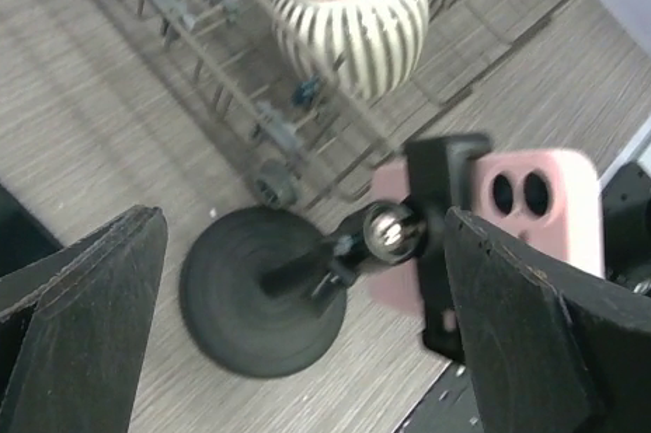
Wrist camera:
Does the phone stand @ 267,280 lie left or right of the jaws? left
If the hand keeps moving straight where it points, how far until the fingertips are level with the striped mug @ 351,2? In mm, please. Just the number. 182
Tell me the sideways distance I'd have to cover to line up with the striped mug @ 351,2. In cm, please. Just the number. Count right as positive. +2.4
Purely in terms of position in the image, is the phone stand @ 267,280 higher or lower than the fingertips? lower
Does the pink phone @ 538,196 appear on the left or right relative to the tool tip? right
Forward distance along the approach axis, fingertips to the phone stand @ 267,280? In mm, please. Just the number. 79
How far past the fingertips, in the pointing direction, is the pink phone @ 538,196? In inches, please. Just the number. 1.2
